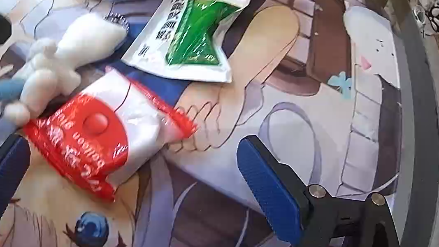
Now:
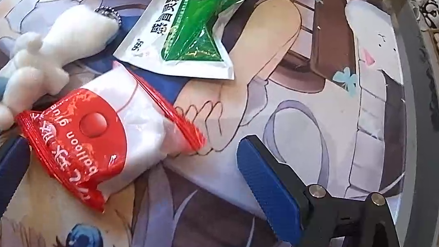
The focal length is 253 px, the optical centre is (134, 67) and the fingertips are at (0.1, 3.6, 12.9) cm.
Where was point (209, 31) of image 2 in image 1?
[210, 37]
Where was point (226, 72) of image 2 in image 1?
[224, 76]
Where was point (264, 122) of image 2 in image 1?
[259, 122]
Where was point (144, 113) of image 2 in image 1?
[138, 110]
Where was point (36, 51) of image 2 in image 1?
[51, 55]
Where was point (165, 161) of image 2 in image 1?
[166, 155]
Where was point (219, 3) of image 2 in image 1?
[220, 12]
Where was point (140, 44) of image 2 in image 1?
[146, 49]
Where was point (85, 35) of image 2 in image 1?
[95, 41]
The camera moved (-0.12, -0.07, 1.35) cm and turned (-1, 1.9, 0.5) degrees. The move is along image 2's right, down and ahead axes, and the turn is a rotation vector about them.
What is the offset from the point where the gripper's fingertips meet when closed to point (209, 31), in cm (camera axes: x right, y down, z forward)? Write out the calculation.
In image 1: (210, 37)
Lens distortion: small
With the camera's turn undone = (210, 37) rotated by (1, -1.9, -0.5) degrees = (201, 32)
Disparity in x = 201 − 209 = -8 px, too small to triangulate
Depth by eye ≈ 14.0 cm
Right of the camera ≈ 4.3 cm
Down from the camera ≈ -2.1 cm
Offset = (right, down, depth) − fingertips = (4.3, -2.1, 14.0) − (0.1, 3.6, 12.9) = (4.2, -5.7, 1.1) cm
Would the fingertips close on that exact spot? no
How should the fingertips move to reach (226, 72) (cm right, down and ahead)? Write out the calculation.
In image 1: (224, 76)
Lens distortion: small
With the camera's turn undone = (224, 76) rotated by (1, -1.9, -0.5) degrees = (215, 71)
Disparity in x = 215 − 226 = -11 px
Pixels from centre = 215 − 134 = 81 px
Depth = (focal length × move right − pixels from centre × move ahead) ÷ disparity = (253 × (-0.12) − 81 × 1.35) ÷ (-11) = (-30.36 − 109.35) ÷ (-11) = -139.71 ÷ (-11) = 12.7 cm
Right of the camera ≈ 4.8 cm
Down from the camera ≈ 0.2 cm
Offset = (right, down, depth) − fingertips = (4.8, 0.2, 12.7) − (0.1, 3.6, 12.9) = (4.7, -3.4, -0.2) cm
Would the fingertips close on that exact spot? no
